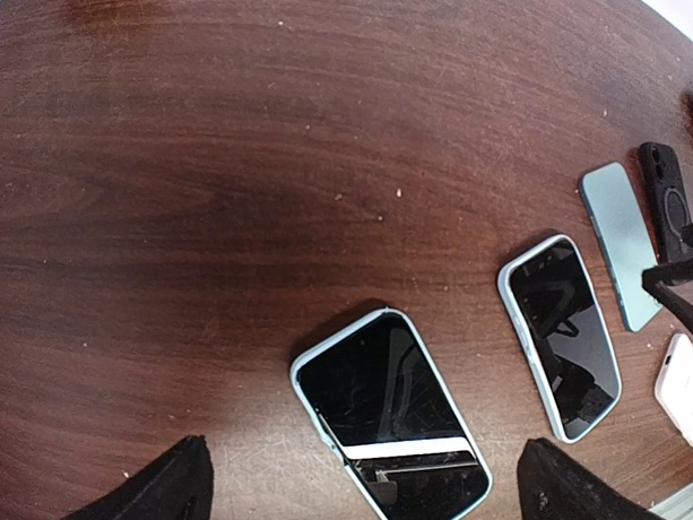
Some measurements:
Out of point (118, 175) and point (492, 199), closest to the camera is point (118, 175).
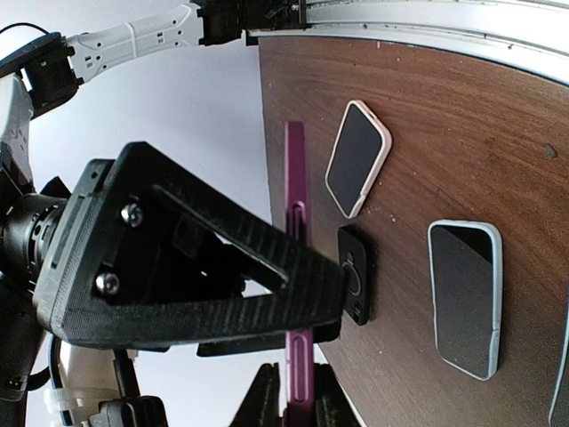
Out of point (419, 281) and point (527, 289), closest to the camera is point (527, 289).
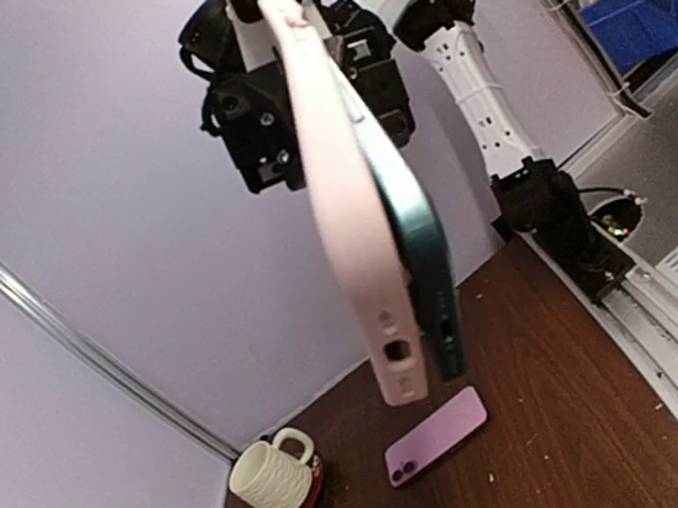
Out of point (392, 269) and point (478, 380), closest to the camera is point (392, 269).
